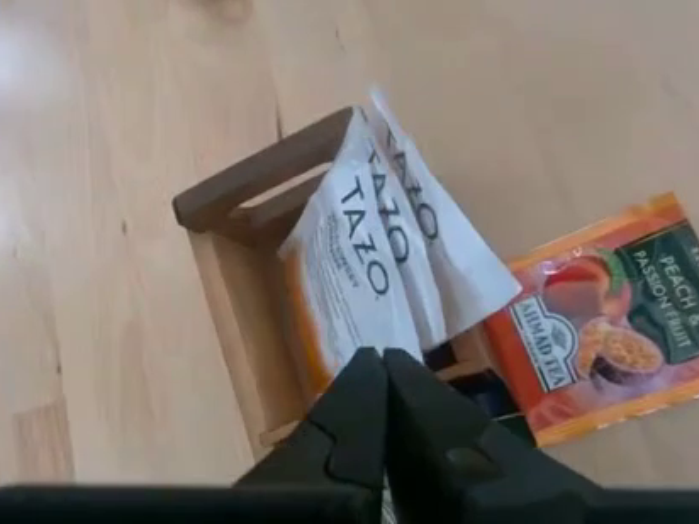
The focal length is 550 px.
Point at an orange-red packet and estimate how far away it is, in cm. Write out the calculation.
Location: (618, 336)
Edges: (576, 233), (652, 409)
Apparent size = sqrt((652 - 576)^2 + (409 - 233)^2) = 192 px
True size ≈ 6.4 cm
Depth = focal length * true size / apparent size = 550 * 6.4 / 192 = 18.3 cm
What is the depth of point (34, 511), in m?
0.035
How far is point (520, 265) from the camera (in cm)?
19.9
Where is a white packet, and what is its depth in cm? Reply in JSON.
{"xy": [479, 285], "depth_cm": 13.5}
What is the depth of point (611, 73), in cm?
20.0
